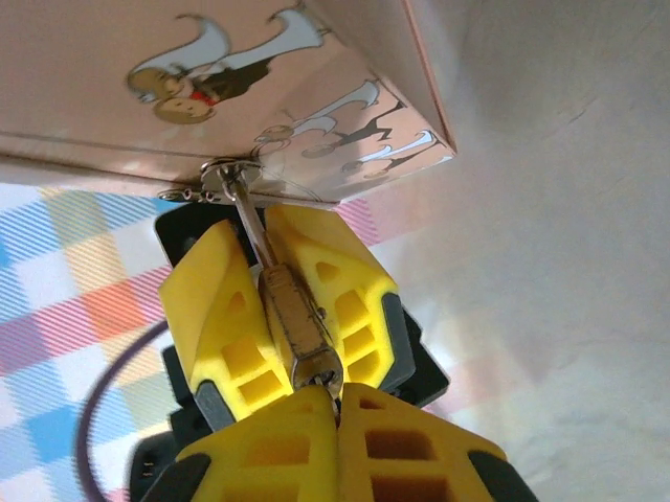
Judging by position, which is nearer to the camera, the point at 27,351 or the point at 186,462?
the point at 186,462

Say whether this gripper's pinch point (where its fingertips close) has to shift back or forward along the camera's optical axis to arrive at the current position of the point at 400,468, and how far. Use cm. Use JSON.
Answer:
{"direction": "back", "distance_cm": 3.4}

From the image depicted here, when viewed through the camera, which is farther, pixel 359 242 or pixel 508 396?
pixel 508 396

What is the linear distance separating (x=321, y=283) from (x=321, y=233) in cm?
1.3

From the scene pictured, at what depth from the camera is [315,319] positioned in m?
0.09

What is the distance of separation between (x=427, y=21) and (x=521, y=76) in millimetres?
87

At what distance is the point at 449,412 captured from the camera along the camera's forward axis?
1.806 feet

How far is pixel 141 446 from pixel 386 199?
354mm

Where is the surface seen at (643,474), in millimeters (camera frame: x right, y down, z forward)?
(133, 94, 173)

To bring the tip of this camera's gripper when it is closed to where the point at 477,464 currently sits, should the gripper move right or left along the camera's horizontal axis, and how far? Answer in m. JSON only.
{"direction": "right", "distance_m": 0.020}

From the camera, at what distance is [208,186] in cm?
13.4

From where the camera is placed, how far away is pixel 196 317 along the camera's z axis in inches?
3.91

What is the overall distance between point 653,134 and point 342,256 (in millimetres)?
94

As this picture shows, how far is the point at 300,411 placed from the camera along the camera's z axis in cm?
7.8

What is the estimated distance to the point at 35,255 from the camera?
701 millimetres

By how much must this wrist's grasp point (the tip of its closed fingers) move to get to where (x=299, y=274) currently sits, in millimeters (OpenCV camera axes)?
(-9, -30, 8)

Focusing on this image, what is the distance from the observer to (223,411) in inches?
4.18

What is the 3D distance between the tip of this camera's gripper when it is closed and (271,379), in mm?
25

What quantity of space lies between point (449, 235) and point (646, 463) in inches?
7.05

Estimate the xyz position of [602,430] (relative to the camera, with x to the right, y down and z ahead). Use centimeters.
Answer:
(12.9, 8.4, 19.2)

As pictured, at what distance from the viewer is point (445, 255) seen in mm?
337

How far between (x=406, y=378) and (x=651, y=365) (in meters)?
0.09

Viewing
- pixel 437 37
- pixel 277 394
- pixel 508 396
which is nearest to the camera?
pixel 277 394

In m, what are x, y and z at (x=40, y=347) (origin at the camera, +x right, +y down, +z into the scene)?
(-0.506, 0.166, 0.711)

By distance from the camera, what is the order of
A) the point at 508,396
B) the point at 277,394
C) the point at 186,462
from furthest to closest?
the point at 508,396, the point at 277,394, the point at 186,462

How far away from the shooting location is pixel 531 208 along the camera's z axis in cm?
18.7

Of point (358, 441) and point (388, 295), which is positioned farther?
point (388, 295)
